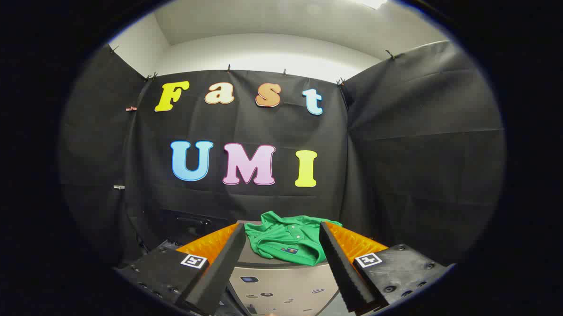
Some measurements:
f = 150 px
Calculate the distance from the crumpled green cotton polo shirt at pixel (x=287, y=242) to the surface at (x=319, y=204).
Just about 31 inches.
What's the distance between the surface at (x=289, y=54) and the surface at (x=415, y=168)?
Close to 63 inches.
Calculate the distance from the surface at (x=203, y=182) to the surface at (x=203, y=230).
The distance is about 19 inches.
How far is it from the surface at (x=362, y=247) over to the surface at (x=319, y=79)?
My estimate is 60 inches.
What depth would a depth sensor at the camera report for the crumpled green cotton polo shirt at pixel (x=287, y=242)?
Estimated at 14 inches.
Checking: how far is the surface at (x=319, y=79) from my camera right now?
It's 50 inches away.
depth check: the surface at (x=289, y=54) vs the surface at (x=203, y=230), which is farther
The surface at (x=289, y=54) is more distant.
